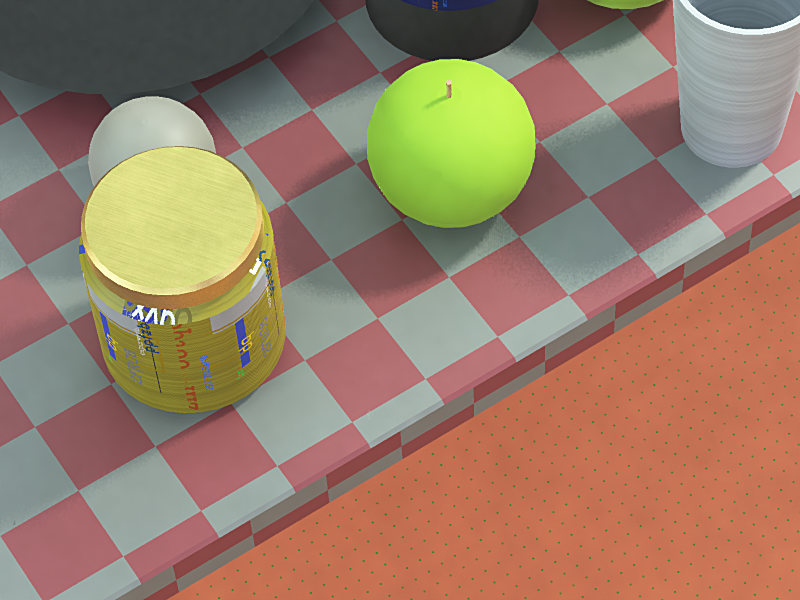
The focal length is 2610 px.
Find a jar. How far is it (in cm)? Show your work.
Position in the image: (182, 279)
Edge pixels: (156, 148), (209, 410)
Apparent span = sqrt((209 - 156)^2 + (410 - 148)^2) = 267 px
Actual span: about 12.3 cm
Depth = focal length * actual span / apparent span = 2610 * 12.3 / 267 = 120.2 cm
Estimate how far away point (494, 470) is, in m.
1.924
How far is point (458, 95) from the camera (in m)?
1.189
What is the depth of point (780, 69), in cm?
118.0
